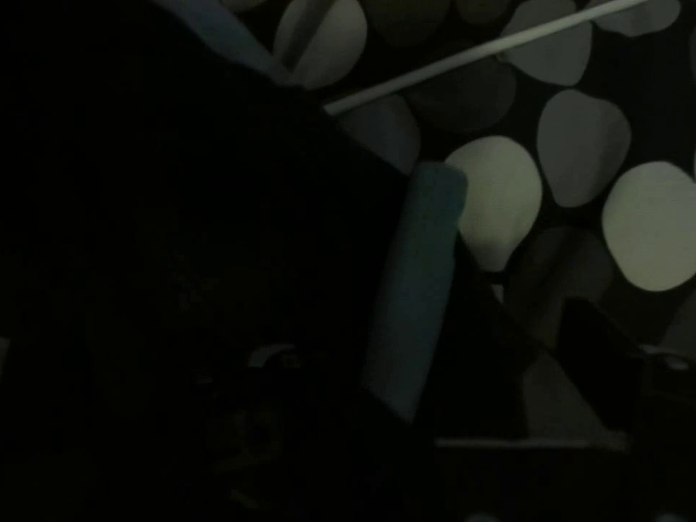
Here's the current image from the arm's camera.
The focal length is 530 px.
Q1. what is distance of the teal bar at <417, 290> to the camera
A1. The depth is 6.9 in.

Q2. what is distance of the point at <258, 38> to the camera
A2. The depth is 8.4 in.

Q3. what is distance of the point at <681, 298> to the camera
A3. The depth is 9.5 in.

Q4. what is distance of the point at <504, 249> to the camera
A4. The depth is 9.3 in.

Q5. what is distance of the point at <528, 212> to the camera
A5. The depth is 9.4 in.

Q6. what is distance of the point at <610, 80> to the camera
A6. The depth is 9.7 in.

